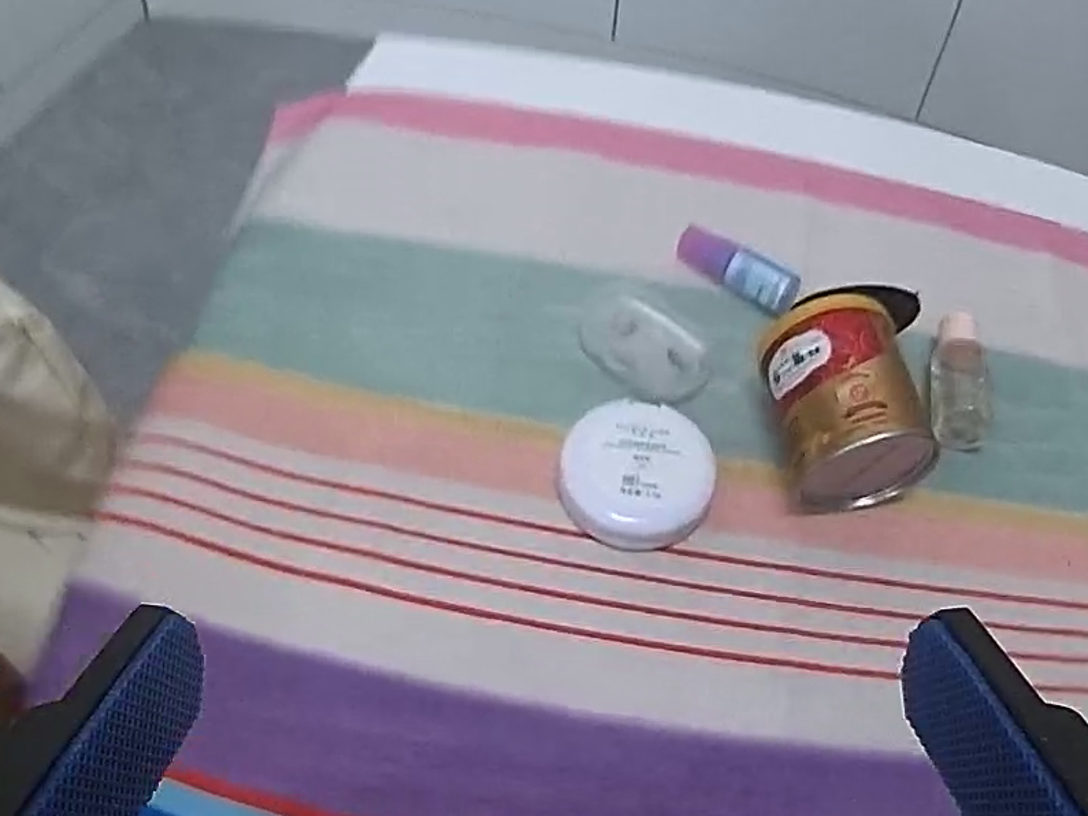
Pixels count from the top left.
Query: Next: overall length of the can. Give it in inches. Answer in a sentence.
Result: The estimated length of the can is 3.2 inches.
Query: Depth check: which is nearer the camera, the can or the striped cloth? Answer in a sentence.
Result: In this photo, of the can and the striped cloth, the one closer to the camera is the striped cloth.
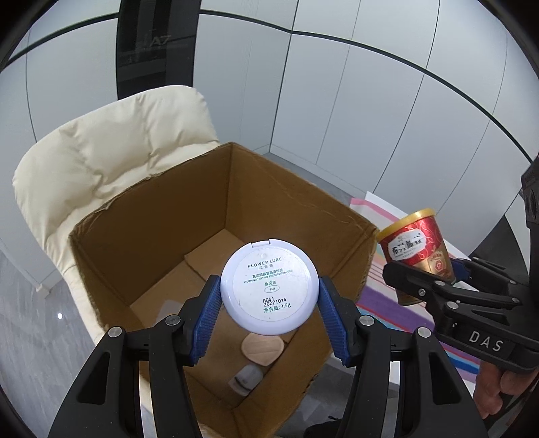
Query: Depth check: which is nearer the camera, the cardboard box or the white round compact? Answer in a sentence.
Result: In this photo, of the cardboard box and the white round compact, the one closer to the camera is the white round compact.
